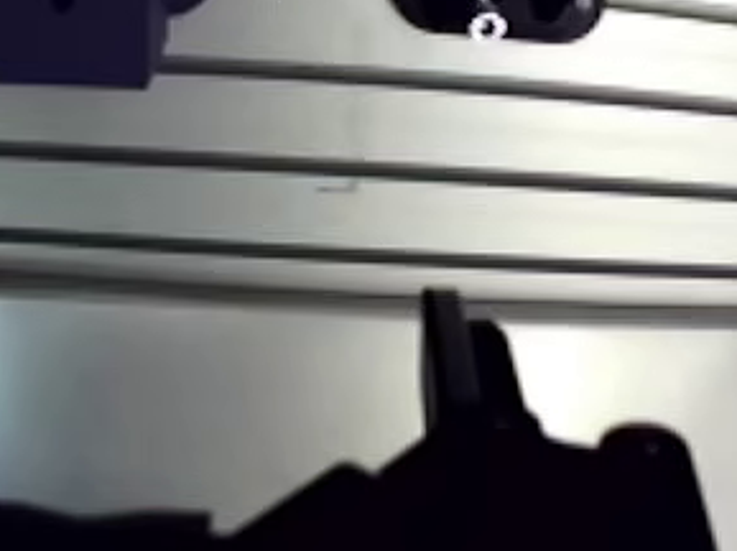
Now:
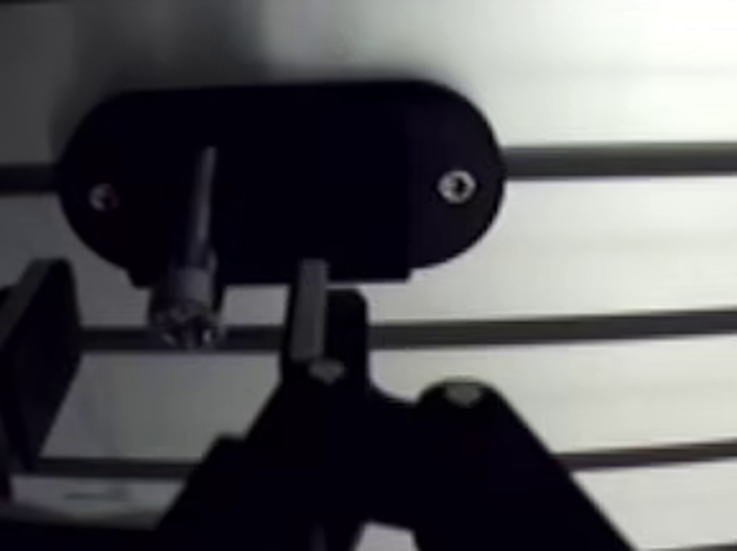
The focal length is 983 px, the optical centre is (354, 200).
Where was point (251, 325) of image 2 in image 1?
[465, 73]
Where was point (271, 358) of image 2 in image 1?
[468, 97]
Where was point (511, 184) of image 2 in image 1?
[606, 9]
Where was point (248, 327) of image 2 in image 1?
[464, 75]
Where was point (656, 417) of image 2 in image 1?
[660, 161]
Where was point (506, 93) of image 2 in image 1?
out of view
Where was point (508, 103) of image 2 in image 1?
out of view
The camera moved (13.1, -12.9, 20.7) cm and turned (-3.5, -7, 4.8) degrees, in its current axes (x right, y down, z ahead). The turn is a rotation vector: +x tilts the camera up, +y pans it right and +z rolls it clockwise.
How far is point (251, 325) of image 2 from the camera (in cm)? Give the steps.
In image 1: (465, 73)
Lens distortion: small
Corrected for the turn = (465, 73) rotated by (3.5, 7, -4.8) degrees = (577, -6)
Shift in y = -6 - 325 = -331 px
Pixels from centre = -6 - 200 = -206 px
Depth = (focal length × move down - pixels from centre × move ahead) / shift = (983 × (-12.9) - (-206) × 20.7) / (-331) = (-12680.7 - (-4264.2)) / (-331) = -8416.5 / (-331) = 25.4 cm
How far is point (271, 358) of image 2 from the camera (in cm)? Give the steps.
In image 1: (468, 97)
Lens distortion: small
Corrected for the turn = (468, 97) rotated by (3.5, 7, -4.8) degrees = (582, 18)
Shift in y = 18 - 358 = -340 px
Pixels from centre = 18 - 200 = -182 px
Depth = (focal length × move down - pixels from centre × move ahead) / shift = (983 × (-12.9) - (-182) × 20.7) / (-340) = (-12680.7 - (-3767.4)) / (-340) = -8913.3 / (-340) = 26.2 cm
